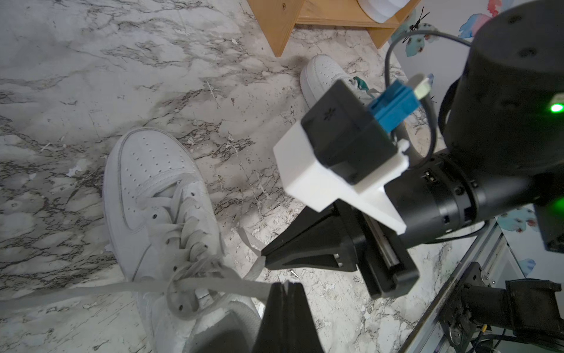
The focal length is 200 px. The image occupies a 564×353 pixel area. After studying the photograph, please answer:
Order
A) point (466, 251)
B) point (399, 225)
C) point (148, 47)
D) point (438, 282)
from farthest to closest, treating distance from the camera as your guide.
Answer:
point (466, 251) > point (438, 282) > point (148, 47) > point (399, 225)

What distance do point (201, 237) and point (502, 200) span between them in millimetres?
211

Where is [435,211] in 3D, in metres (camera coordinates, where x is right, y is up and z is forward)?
(0.097, -0.019, 0.126)

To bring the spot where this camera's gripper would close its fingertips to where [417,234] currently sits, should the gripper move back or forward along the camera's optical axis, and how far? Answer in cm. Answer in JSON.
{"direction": "forward", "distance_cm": 3.4}

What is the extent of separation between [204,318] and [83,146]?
22.7 cm

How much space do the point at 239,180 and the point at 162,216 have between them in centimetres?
12.5

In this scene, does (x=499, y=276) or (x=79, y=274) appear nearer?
(x=79, y=274)

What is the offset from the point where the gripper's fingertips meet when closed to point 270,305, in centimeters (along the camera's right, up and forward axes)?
(-0.6, 0.5, -1.9)

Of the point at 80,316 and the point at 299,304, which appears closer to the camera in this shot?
the point at 299,304

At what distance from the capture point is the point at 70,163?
0.212 metres

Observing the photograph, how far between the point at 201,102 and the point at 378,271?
0.298 m

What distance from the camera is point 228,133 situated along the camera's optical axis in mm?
299

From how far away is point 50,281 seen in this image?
0.598ft

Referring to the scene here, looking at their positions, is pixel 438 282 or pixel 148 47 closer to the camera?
pixel 148 47

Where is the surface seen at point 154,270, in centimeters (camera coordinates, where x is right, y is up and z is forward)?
(-10.6, -6.8, 16.0)

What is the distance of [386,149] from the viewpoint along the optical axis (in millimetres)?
83

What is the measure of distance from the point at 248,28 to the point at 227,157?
258 millimetres

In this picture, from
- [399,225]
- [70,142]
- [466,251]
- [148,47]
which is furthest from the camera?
[466,251]

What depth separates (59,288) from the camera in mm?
183

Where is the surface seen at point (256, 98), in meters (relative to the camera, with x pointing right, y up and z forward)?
(-0.048, 0.130, 0.339)

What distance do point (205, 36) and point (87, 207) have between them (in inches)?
11.42

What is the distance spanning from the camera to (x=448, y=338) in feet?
1.177

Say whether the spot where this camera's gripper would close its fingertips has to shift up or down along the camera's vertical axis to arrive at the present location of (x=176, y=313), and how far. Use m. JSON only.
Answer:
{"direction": "down", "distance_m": 0.035}

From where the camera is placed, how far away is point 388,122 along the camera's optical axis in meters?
0.086

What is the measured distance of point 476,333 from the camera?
38.2 cm

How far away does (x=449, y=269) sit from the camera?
427 millimetres

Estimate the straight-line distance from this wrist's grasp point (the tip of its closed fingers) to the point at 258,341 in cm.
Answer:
3.6
